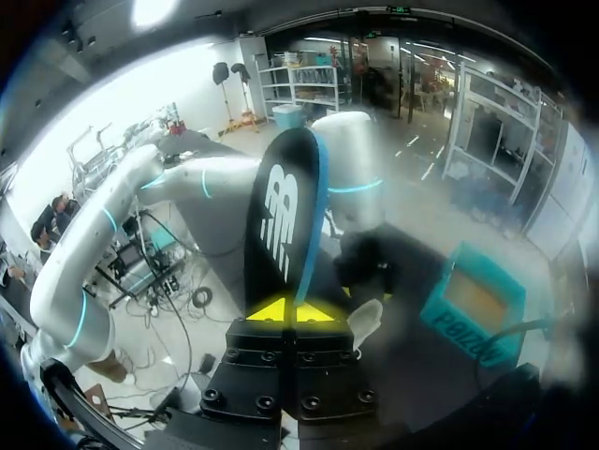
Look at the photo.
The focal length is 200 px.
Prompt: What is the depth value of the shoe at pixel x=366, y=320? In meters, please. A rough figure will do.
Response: About 0.50 meters

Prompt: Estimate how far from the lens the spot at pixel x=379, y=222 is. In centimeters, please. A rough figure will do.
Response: About 31 centimeters

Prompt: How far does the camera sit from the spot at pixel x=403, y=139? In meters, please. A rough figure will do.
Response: About 3.25 meters

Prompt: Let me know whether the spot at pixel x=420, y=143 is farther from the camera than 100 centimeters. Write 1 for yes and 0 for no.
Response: 1

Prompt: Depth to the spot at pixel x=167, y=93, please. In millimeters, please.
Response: About 2726 millimeters

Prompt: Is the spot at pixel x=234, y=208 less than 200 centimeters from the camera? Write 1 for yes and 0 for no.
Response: 1

